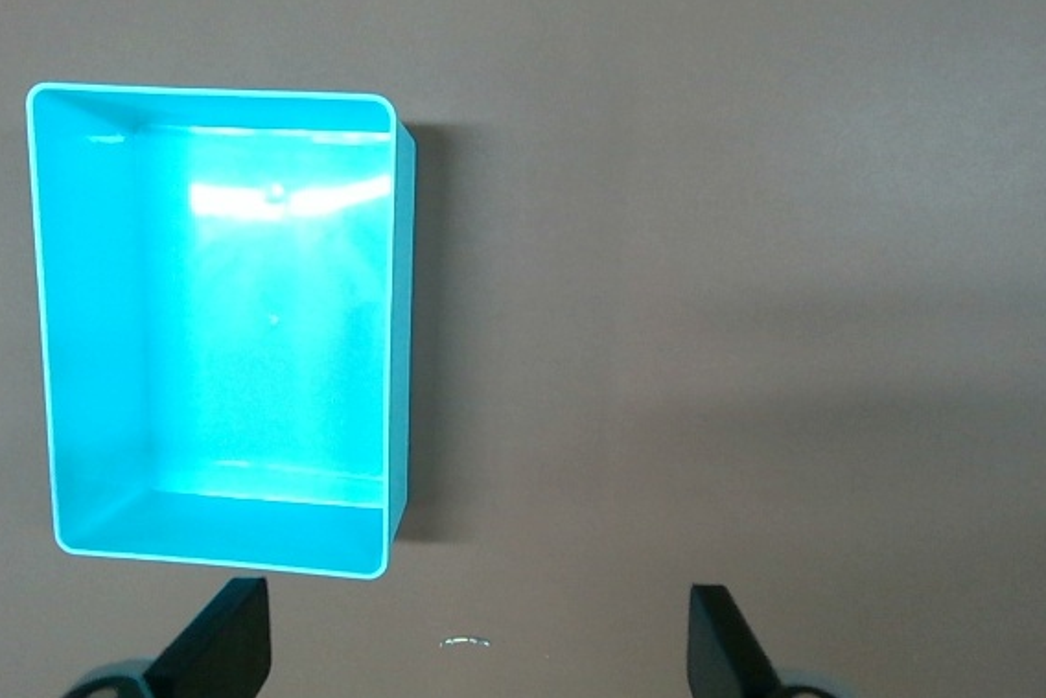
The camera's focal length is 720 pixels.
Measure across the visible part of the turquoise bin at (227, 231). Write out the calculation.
Physical size ≈ 24.7 cm
Edge pixels: (43, 326), (409, 335)
Size in pixels = √((409 − 43)² + (335 − 326)²) = 366 px
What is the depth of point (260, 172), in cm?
55.3
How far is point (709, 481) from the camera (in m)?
0.57
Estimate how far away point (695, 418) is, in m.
0.56
